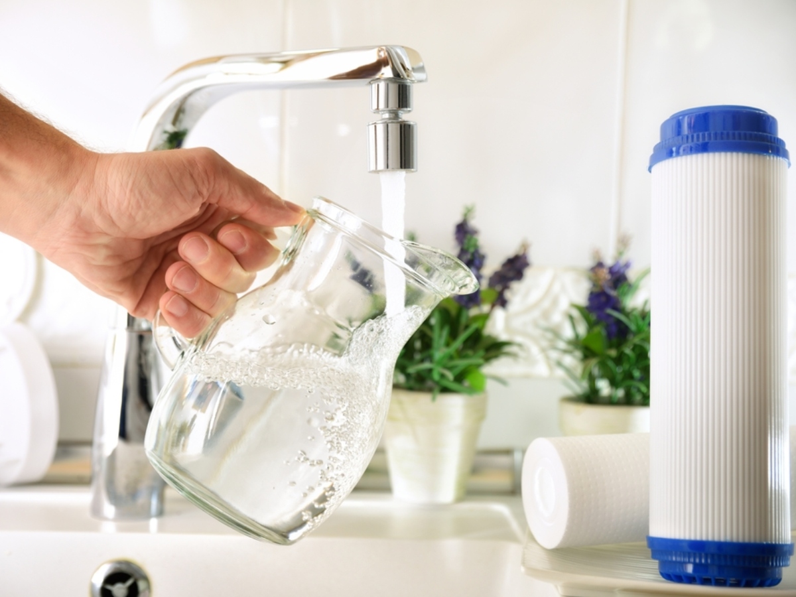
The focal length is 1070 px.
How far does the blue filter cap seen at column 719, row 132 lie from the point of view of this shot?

55.7 cm

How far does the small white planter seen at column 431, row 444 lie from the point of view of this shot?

79.6 cm

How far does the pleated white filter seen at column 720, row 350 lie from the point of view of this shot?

55.2 cm

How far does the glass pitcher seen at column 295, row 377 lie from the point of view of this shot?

54.1 cm

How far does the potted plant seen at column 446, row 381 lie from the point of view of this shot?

80.2 cm

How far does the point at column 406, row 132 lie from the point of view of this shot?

58.8 cm

